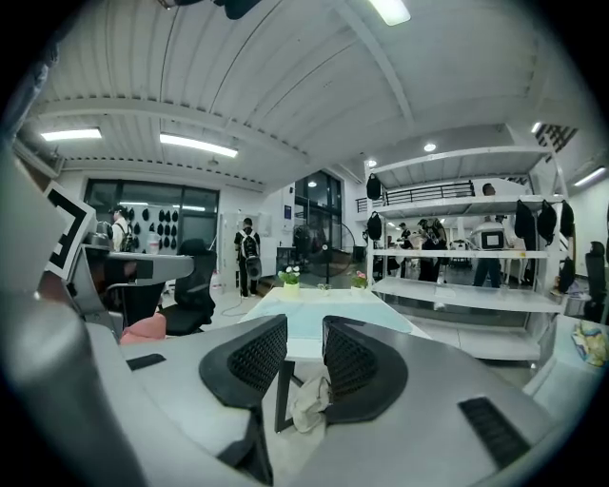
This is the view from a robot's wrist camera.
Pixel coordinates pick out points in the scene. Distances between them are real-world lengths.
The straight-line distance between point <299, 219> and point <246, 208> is 2.09 m.
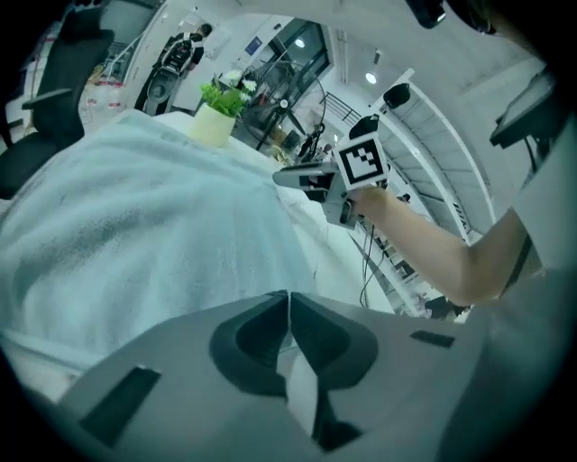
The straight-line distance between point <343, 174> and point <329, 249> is 0.18 m.
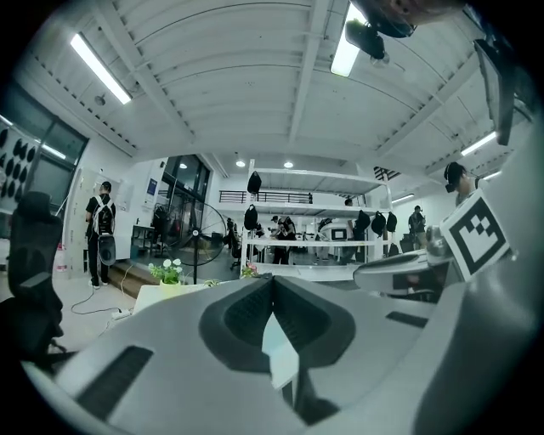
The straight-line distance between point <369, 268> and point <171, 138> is 3.23 m.
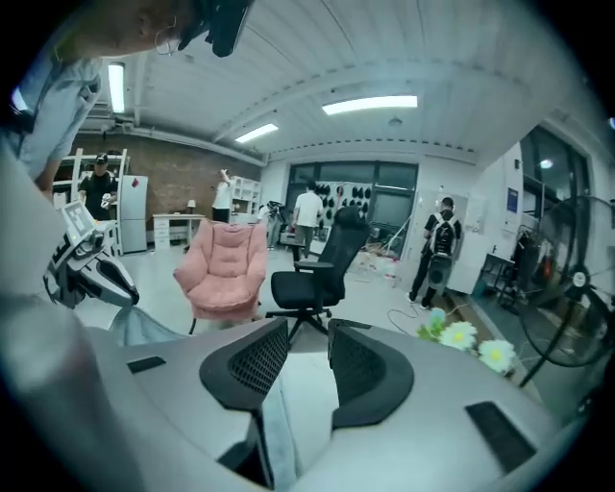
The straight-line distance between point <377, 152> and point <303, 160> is 2.04 m.
